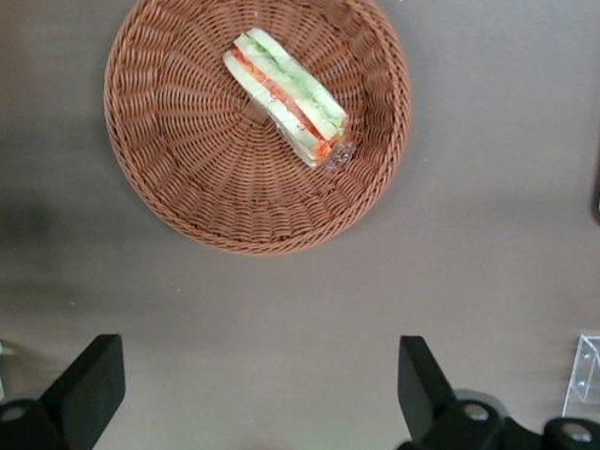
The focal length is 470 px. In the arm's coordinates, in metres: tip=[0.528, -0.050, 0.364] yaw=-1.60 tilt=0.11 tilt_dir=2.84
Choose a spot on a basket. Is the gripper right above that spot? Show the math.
Basket: pixel (188, 200)
Spot straight below the gripper: (296, 153)
Offset right in the picture ≈ -0.115 m
Offset up in the picture ≈ -0.047 m
Picture right, in the arm's axes = (cos(yaw), sin(yaw)) = (cos(-1.60), sin(-1.60)) = (-0.029, -1.000)
Picture up, in the arm's axes = (-sin(yaw), cos(yaw)) = (1.000, -0.029)
Move = offset right * picture right + offset up * picture up = -0.115 * (-0.029, -1.000) + (-0.047) * (1.000, -0.029) = (-0.044, 0.116) m
Target = tip + move = (0.528, -0.050) + (-0.044, 0.116) = (0.484, 0.066) m
Distance to move = sqrt((-0.044)^2 + 0.116^2) = 0.124 m
Lined up (within 0.02 m)? 0.124 >= 0.02, so no
